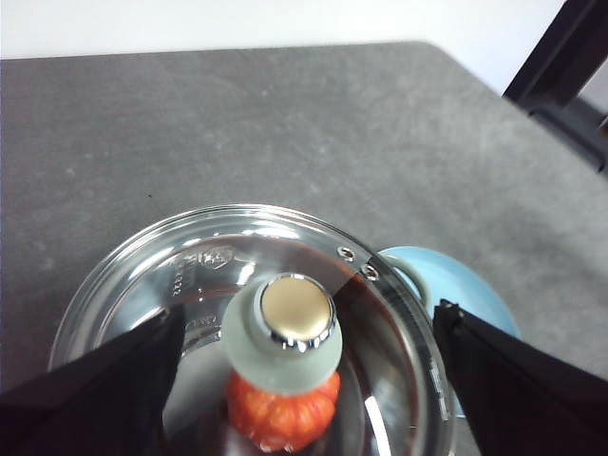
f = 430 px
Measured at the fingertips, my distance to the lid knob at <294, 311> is 9.8 cm.
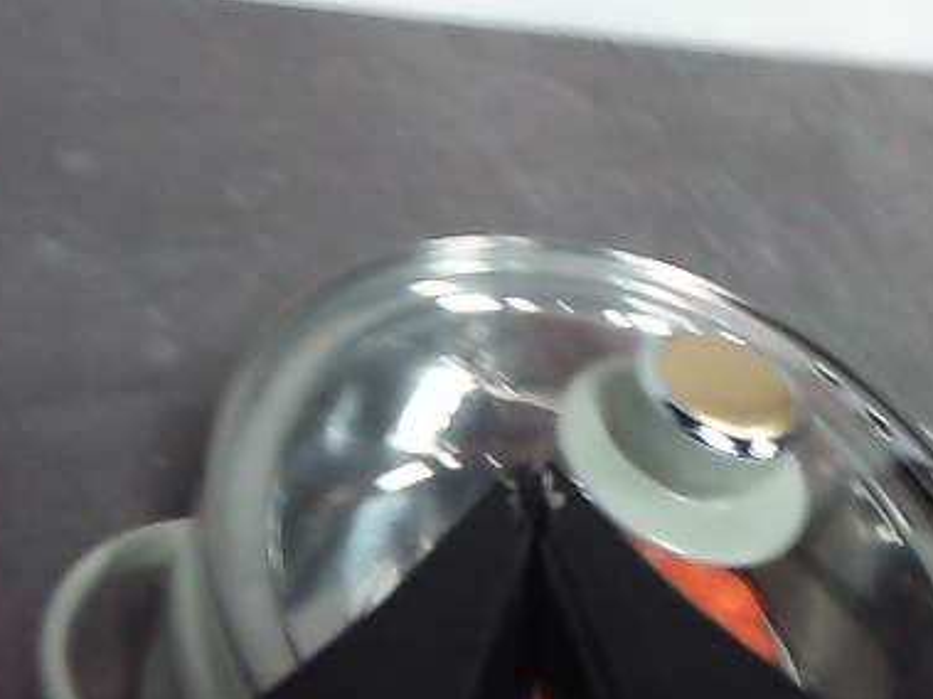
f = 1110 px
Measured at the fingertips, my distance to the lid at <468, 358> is 24.4 cm.
